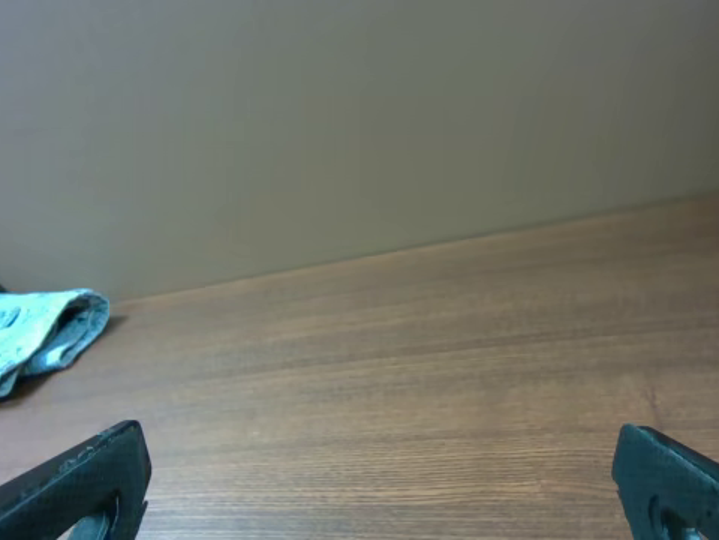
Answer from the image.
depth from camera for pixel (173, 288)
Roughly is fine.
0.75 meters, roughly.
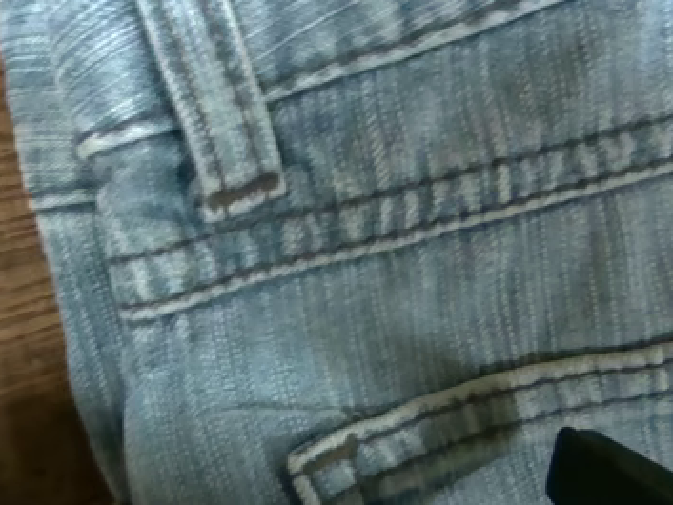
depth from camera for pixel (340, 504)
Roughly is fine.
0.10 meters, roughly.
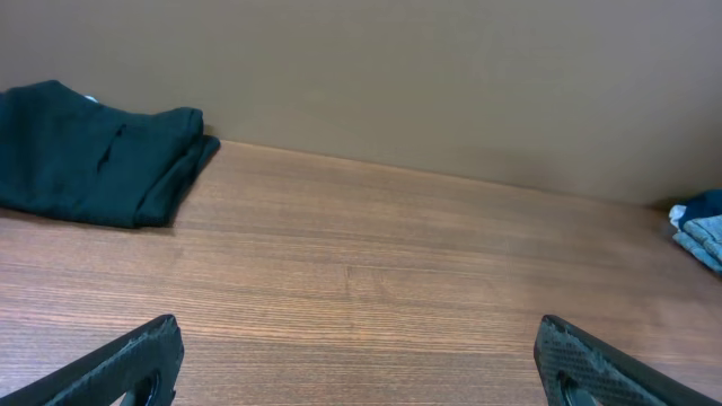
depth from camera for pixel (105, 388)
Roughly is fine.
0.07 meters, roughly.
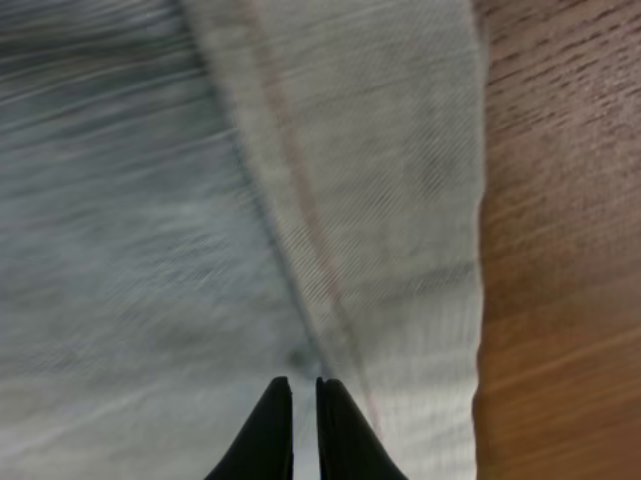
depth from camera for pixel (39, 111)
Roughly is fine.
0.07 meters, roughly.
